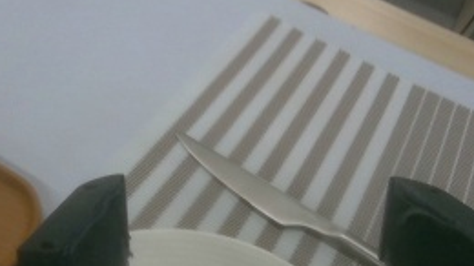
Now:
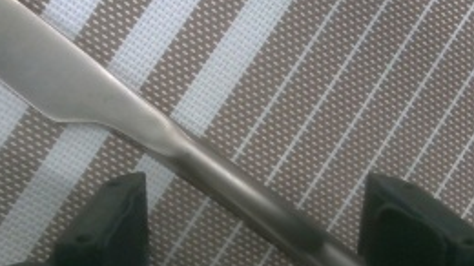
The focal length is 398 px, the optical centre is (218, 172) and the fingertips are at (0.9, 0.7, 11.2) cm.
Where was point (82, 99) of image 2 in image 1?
[292, 215]
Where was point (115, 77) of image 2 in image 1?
[305, 206]
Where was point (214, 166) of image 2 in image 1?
[355, 244]
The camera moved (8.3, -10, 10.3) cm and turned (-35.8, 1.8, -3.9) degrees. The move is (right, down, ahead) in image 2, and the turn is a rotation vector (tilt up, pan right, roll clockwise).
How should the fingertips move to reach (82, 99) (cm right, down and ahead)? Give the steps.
In image 1: (292, 215)
Lens distortion: small
Without the rotation = (292, 215) rotated by (35.8, -1.8, 3.9) degrees = (294, -48)
Shift in x = 294 − 82 = 212 px
Pixels from centre = 294 − 218 = 76 px
Depth = (focal length × move right − pixels from centre × move ahead) / shift = (398 × 8.3 − 76 × 10.3) / 212 = (3303.4 − 782.8) / 212 = 2520.6 / 212 = 11.9 cm
Right of the camera = (x − centre x) × depth / focal length = (82 − 218) × 11.9 / 398 = -4.1 cm
Down from the camera = (y − centre y) × depth / focal length = (99 − 172) × 11.9 / 398 = -2.2 cm
From the fingertips = (right, down, depth) − fingertips = (-4.1, -2.2, 11.9) − (0.9, 0.7, 11.2) = (-5.0, -2.9, 0.7) cm
Is that point where the fingertips would close? no
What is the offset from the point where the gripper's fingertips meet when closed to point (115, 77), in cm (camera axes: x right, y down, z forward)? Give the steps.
In image 1: (305, 206)
Lens distortion: small
Without the rotation = (305, 206) rotated by (35.8, -1.8, 3.9) degrees = (311, -58)
Shift in x = 311 − 115 = 196 px
Pixels from centre = 311 − 218 = 93 px
Depth = (focal length × move right − pixels from centre × move ahead) / shift = (398 × 8.3 − 93 × 10.3) / 196 = (3303.4 − 957.9) / 196 = 2345.5 / 196 = 12.0 cm
Right of the camera = (x − centre x) × depth / focal length = (115 − 218) × 12.0 / 398 = -3.1 cm
Down from the camera = (y − centre y) × depth / focal length = (77 − 172) × 12.0 / 398 = -2.9 cm
From the fingertips = (right, down, depth) − fingertips = (-3.1, -2.9, 12.0) − (0.9, 0.7, 11.2) = (-4.0, -3.6, 0.8) cm
Is that point where the fingertips would close? no
